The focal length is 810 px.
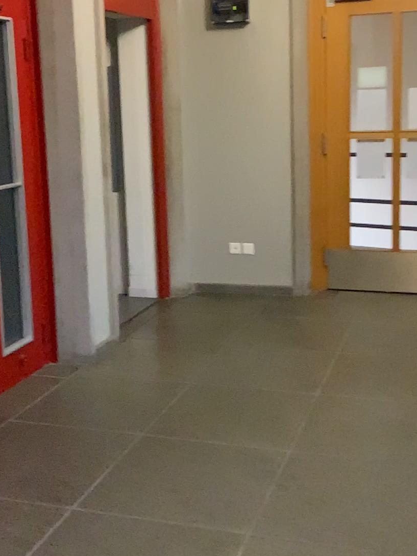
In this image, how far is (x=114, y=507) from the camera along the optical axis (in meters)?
3.12

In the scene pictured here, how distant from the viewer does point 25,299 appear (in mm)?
4690

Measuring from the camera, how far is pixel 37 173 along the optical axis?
4540 mm

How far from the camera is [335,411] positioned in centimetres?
394

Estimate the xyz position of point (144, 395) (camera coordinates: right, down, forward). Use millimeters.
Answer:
(-327, 597, 4219)

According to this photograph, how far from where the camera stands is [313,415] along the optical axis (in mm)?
3904

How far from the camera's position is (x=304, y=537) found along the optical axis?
2.87 meters

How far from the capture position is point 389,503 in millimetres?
3072

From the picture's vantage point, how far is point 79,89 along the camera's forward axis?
14.5 feet

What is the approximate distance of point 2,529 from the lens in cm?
299

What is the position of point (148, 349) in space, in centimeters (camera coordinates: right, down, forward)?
(-36, 43, 496)
